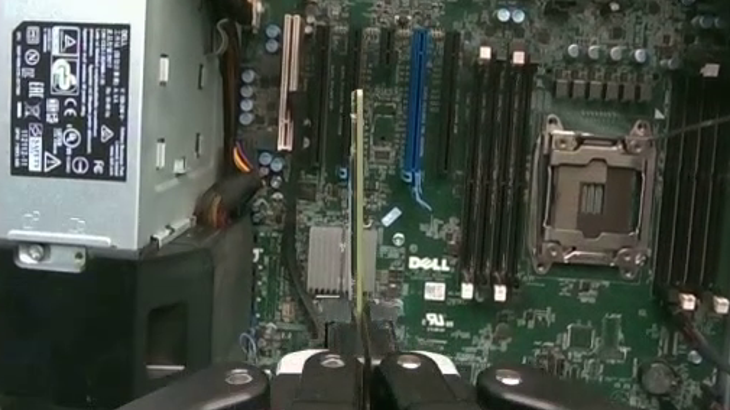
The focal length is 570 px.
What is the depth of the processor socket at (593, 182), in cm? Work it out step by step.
Physical span ≈ 8.1 cm
Endpoints: (589, 263), (596, 136)
Span in the image = √((596 − 589)² + (263 − 136)²) = 127 px
Distance = focal length × physical span / span in the image = 570 × 8.1 / 127 = 36.4 cm
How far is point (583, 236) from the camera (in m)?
0.360
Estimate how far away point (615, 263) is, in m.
0.360
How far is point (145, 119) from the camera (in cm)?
23.8
